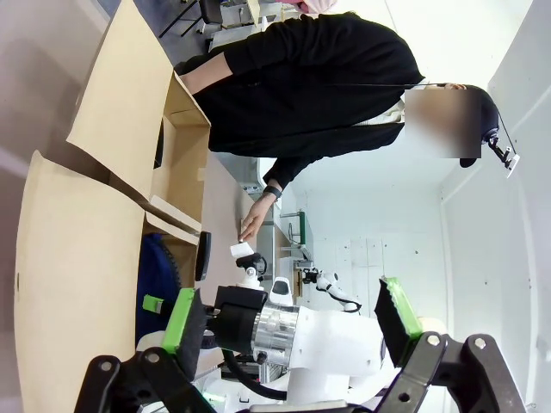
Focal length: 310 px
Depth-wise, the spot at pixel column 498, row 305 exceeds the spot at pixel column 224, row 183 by 3.4 ft.
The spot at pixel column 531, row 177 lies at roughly 5.2 ft from the camera.
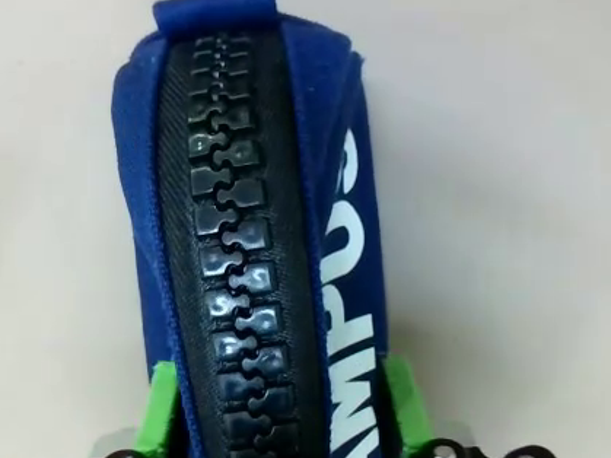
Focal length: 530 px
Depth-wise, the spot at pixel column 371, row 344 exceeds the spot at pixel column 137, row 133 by 0.2 ft.
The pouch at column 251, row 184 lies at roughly 0.3 ft from the camera.
